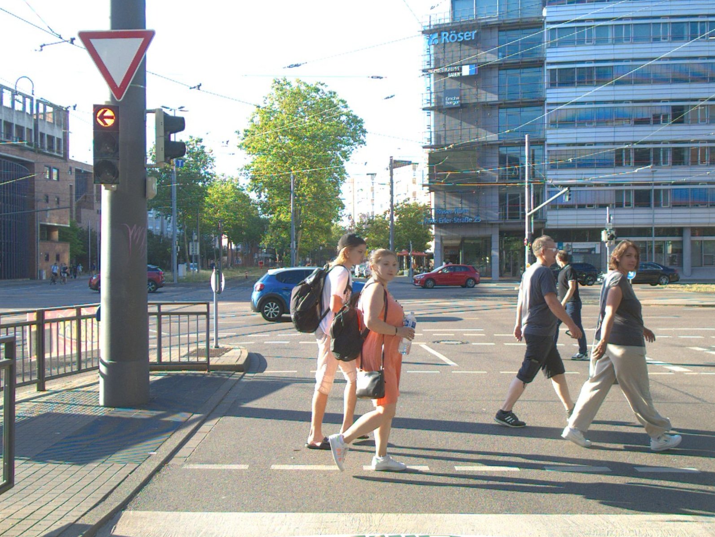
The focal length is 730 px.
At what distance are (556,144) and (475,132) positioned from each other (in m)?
7.18

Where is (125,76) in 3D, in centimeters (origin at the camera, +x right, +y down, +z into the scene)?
(-251, -198, 787)

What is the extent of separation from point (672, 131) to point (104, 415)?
198 ft

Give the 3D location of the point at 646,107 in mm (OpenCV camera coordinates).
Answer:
(23913, -12673, 59774)

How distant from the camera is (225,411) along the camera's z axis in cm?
784

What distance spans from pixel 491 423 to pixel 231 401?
3039 millimetres

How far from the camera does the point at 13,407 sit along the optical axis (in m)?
4.31

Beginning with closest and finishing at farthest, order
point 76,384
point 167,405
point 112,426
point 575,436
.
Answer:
point 575,436 < point 112,426 < point 167,405 < point 76,384

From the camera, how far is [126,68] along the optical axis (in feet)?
25.8

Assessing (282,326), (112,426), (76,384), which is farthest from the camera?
(282,326)

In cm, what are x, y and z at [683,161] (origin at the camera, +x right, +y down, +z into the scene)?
(2698, -841, 5976)

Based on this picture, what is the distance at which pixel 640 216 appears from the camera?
59.7 meters

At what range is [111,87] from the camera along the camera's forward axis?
7867 millimetres

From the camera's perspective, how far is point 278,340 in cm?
1527

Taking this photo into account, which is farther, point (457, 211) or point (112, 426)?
point (457, 211)

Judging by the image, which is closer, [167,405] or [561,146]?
[167,405]

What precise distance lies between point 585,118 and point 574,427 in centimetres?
5828

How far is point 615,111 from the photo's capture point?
59.9 m

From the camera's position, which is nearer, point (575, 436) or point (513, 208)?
point (575, 436)

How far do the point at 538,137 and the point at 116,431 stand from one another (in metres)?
58.4

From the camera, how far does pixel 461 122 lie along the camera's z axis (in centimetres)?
6462

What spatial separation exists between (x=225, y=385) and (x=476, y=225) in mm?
54753

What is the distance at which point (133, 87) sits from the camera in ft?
26.2
